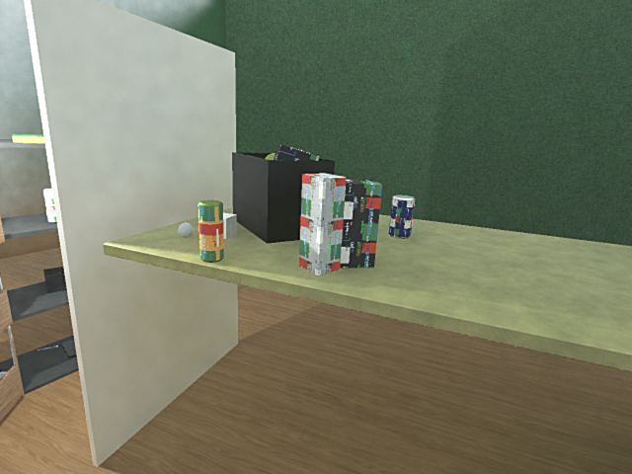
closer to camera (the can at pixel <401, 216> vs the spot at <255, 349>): The can at pixel <401, 216>.
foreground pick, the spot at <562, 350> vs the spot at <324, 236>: The spot at <562, 350>.
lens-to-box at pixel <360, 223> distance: 31.7 inches.
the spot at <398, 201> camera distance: 42.1 inches.
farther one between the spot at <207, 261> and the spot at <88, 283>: The spot at <88, 283>.
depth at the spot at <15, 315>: 54.5 inches.
